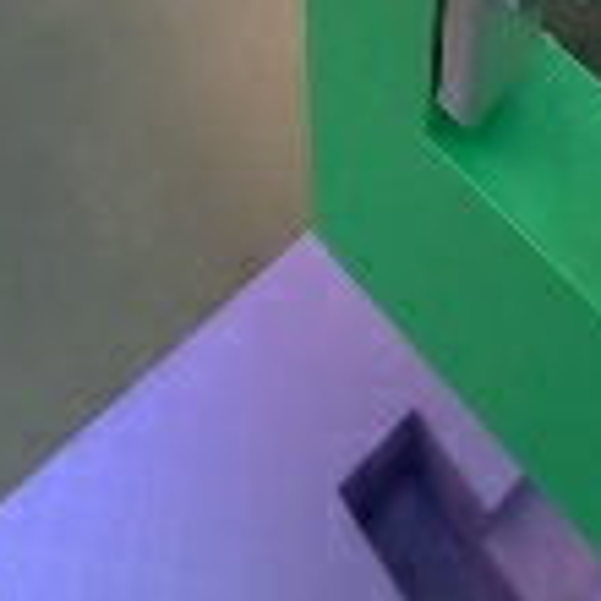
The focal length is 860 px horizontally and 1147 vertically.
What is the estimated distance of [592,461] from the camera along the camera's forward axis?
0.159 m

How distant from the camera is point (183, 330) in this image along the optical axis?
35.8cm

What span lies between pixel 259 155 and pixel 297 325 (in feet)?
0.361

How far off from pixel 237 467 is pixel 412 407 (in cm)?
5.8

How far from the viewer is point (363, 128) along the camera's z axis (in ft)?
0.544

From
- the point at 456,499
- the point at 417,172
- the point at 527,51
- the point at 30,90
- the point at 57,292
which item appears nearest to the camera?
the point at 527,51

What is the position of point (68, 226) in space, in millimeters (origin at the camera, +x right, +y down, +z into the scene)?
(-101, -25, 379)

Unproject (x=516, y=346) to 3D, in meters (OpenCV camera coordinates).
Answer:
(0.041, 0.006, 0.161)

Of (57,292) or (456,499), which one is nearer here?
(456,499)

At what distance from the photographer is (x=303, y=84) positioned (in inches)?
15.92

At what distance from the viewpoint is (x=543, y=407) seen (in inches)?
6.42

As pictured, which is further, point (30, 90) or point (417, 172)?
point (30, 90)

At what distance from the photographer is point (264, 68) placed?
16.10 inches

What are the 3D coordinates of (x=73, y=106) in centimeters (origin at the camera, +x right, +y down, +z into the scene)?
(-10.6, -6.9, 40.4)

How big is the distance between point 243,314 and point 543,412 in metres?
0.151

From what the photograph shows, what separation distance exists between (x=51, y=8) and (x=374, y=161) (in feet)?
1.012

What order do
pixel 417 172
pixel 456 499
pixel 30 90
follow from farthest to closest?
pixel 30 90 > pixel 456 499 > pixel 417 172

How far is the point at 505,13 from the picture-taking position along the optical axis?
12.6 cm

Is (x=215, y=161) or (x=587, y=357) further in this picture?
(x=215, y=161)

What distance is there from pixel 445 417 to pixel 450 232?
0.427ft

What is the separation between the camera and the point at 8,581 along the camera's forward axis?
0.268m

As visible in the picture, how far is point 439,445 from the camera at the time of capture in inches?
11.02
